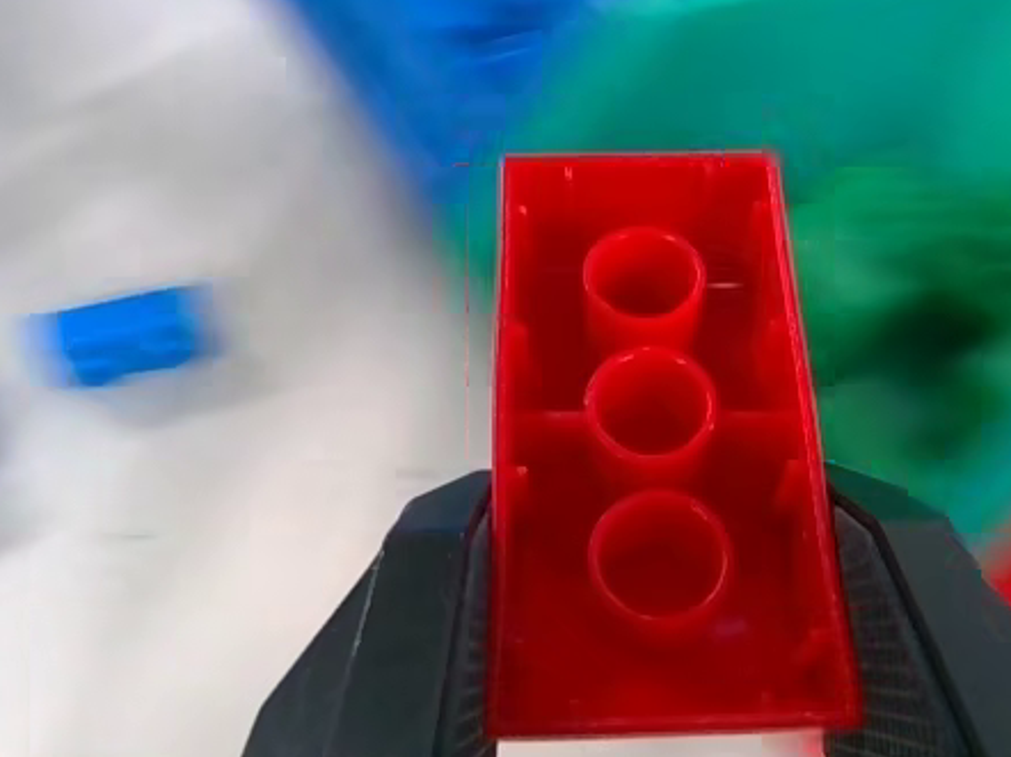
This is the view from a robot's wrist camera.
Query: Is a right pan the correct fix for the red block @ (669, 600) being off-centre?
a) yes
b) no
Result: a
Query: An arm moving in from the image's left side grabs the first object it reaches horizontally. Which is it, the blue block @ (115, 341) or the red block @ (669, 600)?
a) the blue block
b) the red block
Result: a
Query: Suppose someone insists the red block @ (669, 600) is not closer to the camera than the blue block @ (115, 341). Are they wrong or right?
a) right
b) wrong
Result: b
Query: Would turning the camera right swing it toward or away from the blue block @ (115, 341)?
a) away from
b) toward
Result: a
